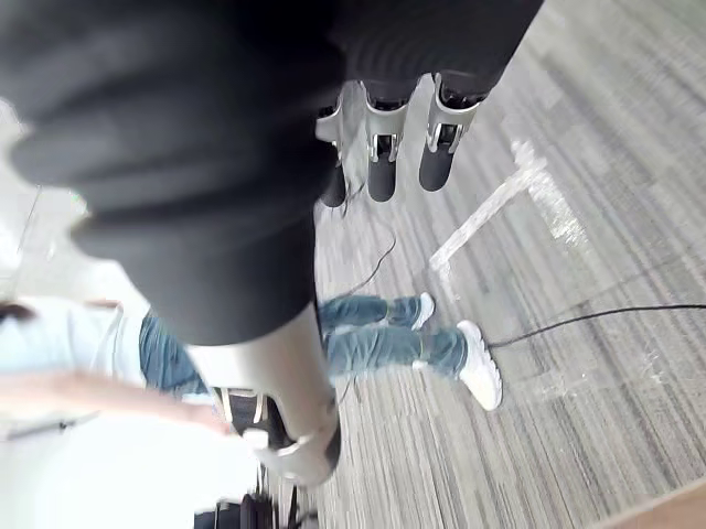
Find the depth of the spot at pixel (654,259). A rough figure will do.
61 cm
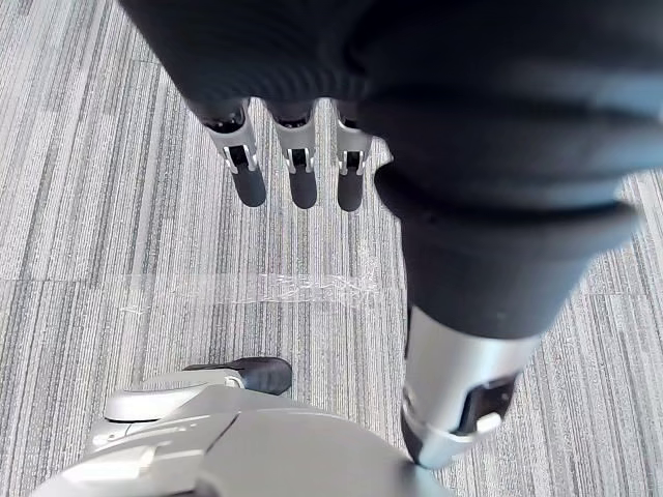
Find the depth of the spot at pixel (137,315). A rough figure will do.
55 cm
